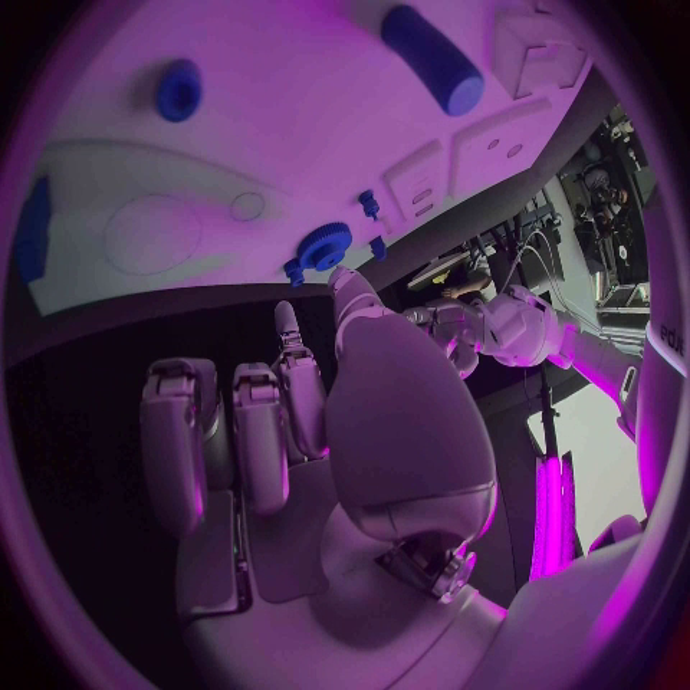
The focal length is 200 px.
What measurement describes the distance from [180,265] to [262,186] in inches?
3.21

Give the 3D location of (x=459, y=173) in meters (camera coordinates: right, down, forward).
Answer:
(0.122, -0.141, 0.147)

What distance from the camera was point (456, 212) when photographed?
0.890 ft

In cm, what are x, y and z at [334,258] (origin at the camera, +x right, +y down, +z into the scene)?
(-0.6, -7.6, 20.3)

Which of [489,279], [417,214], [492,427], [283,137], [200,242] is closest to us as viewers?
[283,137]

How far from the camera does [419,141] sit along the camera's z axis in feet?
0.356

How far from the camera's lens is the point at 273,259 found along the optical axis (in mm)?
190

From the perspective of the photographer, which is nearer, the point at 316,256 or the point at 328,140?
the point at 328,140

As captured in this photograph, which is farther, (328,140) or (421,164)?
(421,164)

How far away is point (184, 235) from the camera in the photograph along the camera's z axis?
0.093 meters

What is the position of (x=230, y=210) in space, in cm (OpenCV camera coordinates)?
(-6.9, -6.8, 10.1)

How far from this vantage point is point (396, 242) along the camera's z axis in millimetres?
315

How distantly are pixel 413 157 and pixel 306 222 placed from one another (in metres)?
0.101

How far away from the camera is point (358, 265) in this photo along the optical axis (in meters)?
0.338

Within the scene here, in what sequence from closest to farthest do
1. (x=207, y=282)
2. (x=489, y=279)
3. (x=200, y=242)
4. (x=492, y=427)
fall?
1. (x=200, y=242)
2. (x=207, y=282)
3. (x=489, y=279)
4. (x=492, y=427)

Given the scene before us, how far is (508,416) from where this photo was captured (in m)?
1.699

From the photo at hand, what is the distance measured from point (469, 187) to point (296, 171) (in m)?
0.226

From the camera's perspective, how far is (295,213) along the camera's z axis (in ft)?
0.457

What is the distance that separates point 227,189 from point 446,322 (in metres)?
0.309

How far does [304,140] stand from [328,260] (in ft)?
0.414

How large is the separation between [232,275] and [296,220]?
8.1 centimetres

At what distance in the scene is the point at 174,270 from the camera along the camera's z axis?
0.115 m

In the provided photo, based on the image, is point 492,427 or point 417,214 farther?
point 492,427
